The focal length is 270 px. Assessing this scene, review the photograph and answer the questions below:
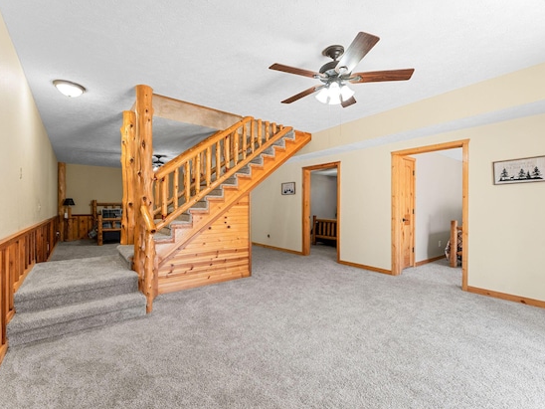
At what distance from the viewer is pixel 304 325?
8.43ft

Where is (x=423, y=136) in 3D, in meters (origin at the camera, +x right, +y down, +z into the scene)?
(2.27, -1.02, 4.18)

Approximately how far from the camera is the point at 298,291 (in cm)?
359

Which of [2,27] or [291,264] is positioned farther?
[291,264]

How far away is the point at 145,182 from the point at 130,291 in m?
1.21

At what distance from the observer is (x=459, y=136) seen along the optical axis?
3.82 metres

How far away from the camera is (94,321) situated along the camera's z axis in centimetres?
248

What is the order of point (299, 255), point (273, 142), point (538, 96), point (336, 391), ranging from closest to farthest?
point (336, 391) < point (538, 96) < point (273, 142) < point (299, 255)

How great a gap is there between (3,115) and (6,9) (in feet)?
2.42

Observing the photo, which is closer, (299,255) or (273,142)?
(273,142)

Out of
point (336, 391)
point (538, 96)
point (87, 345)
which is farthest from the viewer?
point (538, 96)

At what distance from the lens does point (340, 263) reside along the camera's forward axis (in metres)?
5.29

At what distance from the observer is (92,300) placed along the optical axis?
2676 mm

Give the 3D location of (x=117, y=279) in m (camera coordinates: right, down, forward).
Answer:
(-1.65, 0.80, 2.85)

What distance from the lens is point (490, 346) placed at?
2264 mm

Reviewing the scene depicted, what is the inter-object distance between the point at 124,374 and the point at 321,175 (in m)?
8.26

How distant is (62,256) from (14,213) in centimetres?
343

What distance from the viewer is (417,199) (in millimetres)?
5229

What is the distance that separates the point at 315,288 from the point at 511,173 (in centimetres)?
278

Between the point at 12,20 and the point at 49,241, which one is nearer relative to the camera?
the point at 12,20

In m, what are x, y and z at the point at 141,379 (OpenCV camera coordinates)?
(-0.86, 1.15, 1.76)

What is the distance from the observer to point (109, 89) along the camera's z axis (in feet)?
10.4

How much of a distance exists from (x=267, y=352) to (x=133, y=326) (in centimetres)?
132
